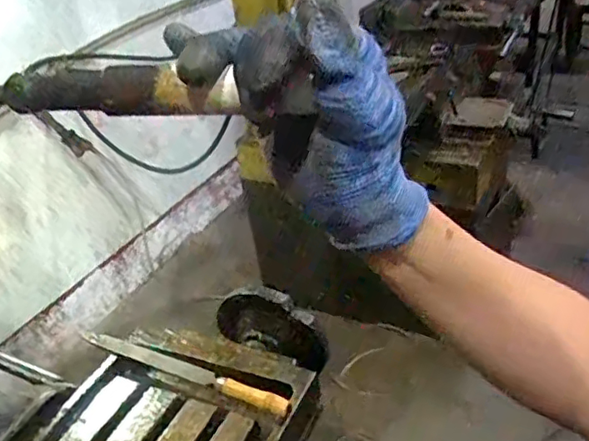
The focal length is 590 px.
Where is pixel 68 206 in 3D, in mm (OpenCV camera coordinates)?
(-720, -45, 1924)

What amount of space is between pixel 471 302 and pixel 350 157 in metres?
0.130

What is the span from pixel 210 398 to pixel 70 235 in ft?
4.822

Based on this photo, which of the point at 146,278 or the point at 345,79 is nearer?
the point at 345,79

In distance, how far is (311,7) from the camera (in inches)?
8.74

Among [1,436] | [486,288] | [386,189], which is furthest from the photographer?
[1,436]

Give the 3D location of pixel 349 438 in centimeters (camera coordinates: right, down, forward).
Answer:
(13.8, 54.8, 147.1)

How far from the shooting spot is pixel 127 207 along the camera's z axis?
2.147 m

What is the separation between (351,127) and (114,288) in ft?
6.770

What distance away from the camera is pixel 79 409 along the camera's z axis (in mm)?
624

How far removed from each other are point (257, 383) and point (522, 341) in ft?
1.145

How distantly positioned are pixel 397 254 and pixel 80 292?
1914 millimetres

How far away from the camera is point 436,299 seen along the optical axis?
333mm

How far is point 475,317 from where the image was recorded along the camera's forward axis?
0.341 m

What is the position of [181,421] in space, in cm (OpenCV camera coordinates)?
(-11.4, 20.2, 59.6)

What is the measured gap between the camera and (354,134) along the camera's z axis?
0.252 metres

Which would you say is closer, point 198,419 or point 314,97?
point 314,97

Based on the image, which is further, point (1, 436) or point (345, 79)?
point (1, 436)

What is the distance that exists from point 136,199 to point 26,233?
0.576m

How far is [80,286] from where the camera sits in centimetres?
204.6

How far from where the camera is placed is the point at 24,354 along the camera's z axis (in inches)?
73.26

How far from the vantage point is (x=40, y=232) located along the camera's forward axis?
6.111 feet

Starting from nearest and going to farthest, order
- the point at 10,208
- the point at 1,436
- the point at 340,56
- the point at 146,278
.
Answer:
the point at 340,56 < the point at 1,436 < the point at 10,208 < the point at 146,278
